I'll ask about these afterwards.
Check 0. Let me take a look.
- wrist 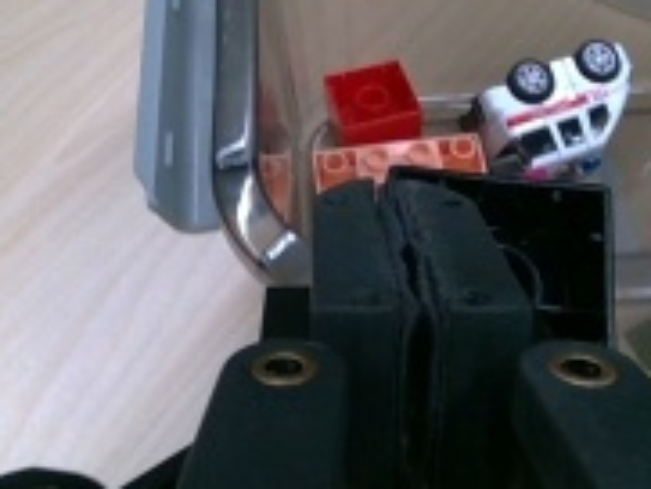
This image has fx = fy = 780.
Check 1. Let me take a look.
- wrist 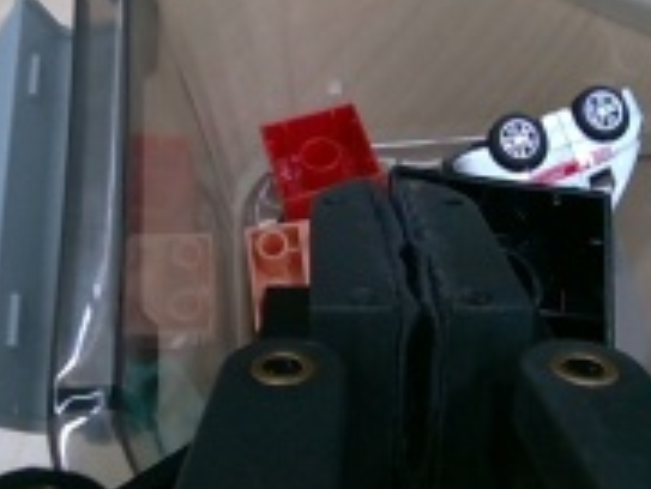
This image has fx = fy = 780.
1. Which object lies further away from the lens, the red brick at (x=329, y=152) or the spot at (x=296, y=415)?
The red brick at (x=329, y=152).
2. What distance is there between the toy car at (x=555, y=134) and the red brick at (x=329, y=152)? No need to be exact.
~69 mm.
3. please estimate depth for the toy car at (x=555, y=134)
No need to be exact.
~227 mm.
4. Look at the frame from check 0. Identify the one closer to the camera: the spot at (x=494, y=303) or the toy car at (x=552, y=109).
The spot at (x=494, y=303).
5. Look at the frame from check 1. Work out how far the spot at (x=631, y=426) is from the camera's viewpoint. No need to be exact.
~68 mm.
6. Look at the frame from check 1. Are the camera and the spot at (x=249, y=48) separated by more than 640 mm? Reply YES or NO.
NO.
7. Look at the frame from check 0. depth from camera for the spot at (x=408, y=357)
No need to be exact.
~88 mm.
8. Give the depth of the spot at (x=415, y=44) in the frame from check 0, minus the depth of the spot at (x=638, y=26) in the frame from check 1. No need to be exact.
53 mm.
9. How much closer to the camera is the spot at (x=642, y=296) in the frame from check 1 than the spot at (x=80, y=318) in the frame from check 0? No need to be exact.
38 mm.
